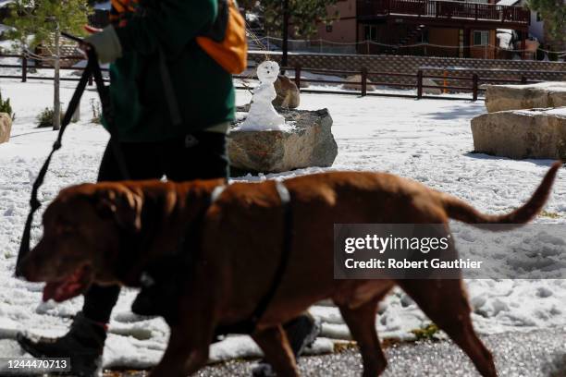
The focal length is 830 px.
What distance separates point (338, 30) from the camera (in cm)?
4431

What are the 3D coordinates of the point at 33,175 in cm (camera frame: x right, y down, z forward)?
(-281, -15, 940)

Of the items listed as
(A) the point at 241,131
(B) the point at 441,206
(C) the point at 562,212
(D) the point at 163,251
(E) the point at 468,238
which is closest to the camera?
(D) the point at 163,251

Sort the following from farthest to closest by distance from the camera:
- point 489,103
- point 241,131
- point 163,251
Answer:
point 489,103 → point 241,131 → point 163,251

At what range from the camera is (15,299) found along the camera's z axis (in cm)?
447

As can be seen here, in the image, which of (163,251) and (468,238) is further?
(468,238)

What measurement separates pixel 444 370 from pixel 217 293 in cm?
151

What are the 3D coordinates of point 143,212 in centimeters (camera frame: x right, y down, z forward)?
(-42, 7, 254)

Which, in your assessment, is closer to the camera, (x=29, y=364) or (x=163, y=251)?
(x=163, y=251)

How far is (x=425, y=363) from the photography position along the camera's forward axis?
12.2 feet

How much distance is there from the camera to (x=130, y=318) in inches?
165

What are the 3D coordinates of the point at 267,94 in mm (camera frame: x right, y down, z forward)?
(-180, -1109, 9852)

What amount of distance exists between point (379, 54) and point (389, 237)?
40.0m

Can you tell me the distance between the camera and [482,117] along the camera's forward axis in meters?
12.2

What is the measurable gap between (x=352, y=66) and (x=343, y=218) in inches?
1366

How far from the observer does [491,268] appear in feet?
17.5

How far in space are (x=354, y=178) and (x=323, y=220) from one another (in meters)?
0.21

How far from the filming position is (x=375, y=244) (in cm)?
287

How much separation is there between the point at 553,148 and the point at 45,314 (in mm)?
8640

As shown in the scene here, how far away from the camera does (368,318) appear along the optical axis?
322 centimetres

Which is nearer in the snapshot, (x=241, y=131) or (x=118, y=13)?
(x=118, y=13)

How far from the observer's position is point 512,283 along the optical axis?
197 inches

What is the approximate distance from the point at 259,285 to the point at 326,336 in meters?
1.51
